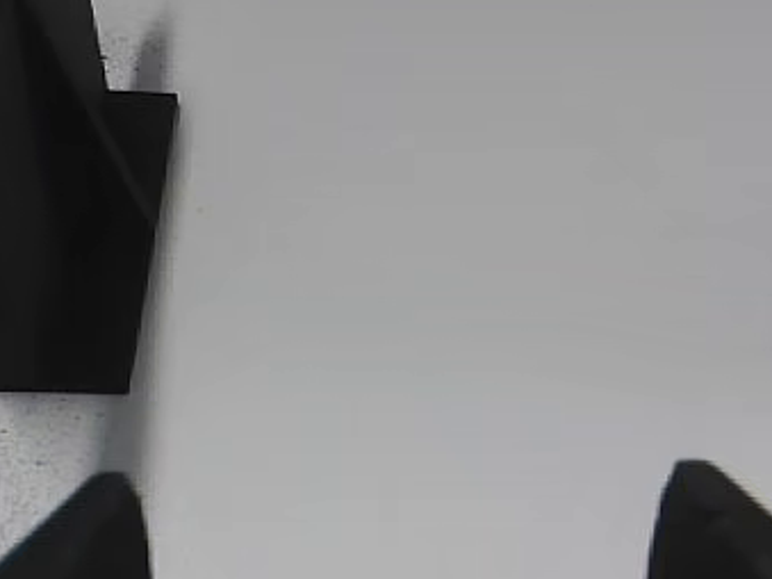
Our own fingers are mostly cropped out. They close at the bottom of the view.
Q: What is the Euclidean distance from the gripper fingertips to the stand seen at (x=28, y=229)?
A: 0.290 m.
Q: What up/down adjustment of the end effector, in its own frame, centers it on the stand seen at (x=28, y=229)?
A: Down: 0.053 m.
